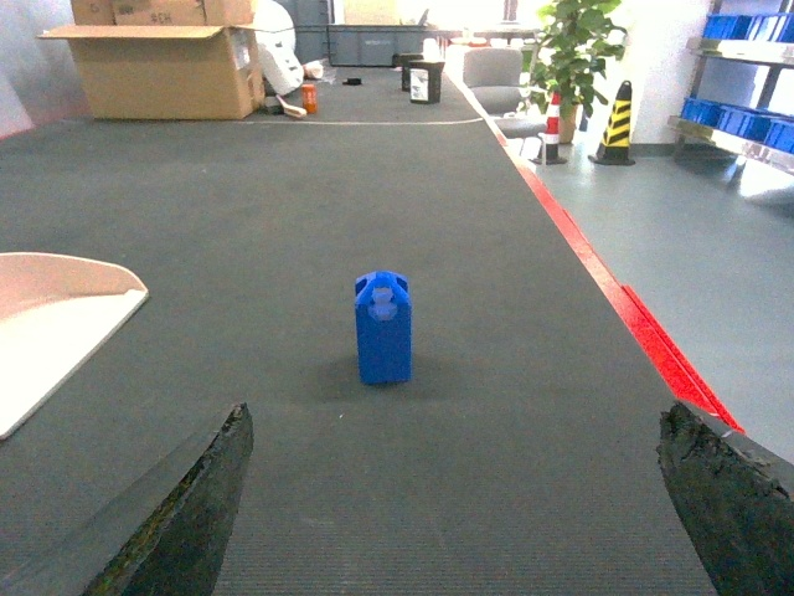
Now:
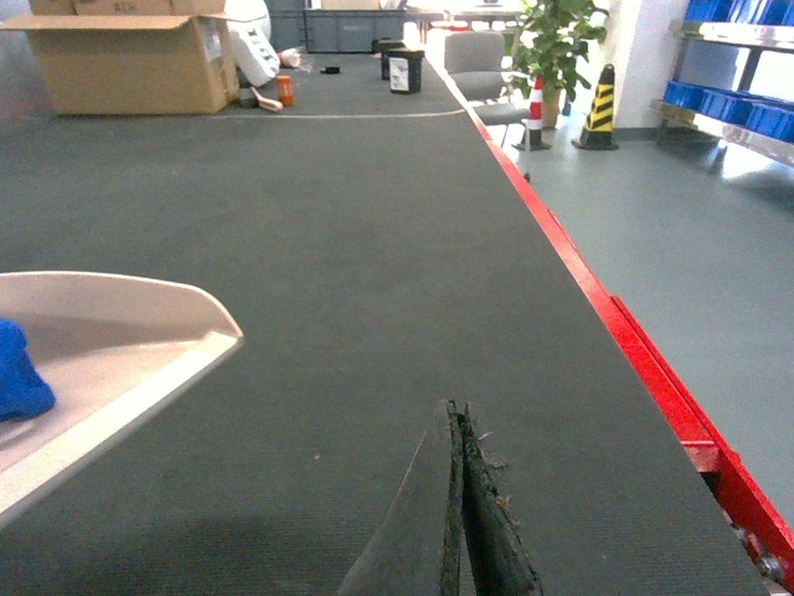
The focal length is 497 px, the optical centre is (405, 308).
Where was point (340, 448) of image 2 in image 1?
[362, 409]
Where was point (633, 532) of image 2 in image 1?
[638, 487]
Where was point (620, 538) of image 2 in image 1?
[626, 492]
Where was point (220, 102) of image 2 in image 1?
[246, 108]
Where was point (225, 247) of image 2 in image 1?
[252, 236]
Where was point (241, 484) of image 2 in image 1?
[270, 437]
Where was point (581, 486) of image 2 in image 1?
[589, 447]
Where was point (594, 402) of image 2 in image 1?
[604, 376]
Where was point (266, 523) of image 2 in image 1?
[293, 469]
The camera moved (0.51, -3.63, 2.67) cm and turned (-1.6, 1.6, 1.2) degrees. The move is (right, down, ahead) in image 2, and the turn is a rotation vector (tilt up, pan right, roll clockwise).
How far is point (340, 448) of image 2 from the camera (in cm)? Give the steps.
Match in image 1: (362, 409)
Lens distortion: small
With the camera's turn undone = (362, 409) rotated by (1.6, -1.6, -1.2) degrees = (350, 396)
Shift in y = 396 − 448 = -52 px
Pixels from centre = 396 − 308 = 88 px
Depth = (focal length × move down − pixels from centre × move ahead) / shift = (497 × (-3.63) − 88 × 2.67) / (-52) = (-1804.11 − 234.96) / (-52) = -2039.07 / (-52) = 39.2 cm
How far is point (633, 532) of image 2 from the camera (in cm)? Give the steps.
Match in image 1: (638, 487)
Lens distortion: small
With the camera's turn undone = (638, 487) rotated by (1.6, -1.6, -1.2) degrees = (623, 465)
Shift in y = 465 − 532 = -67 px
Pixels from centre = 465 − 308 = 157 px
Depth = (focal length × move down − pixels from centre × move ahead) / shift = (497 × (-3.63) − 157 × 2.67) / (-67) = (-1804.11 − 419.19) / (-67) = -2223.3 / (-67) = 33.2 cm
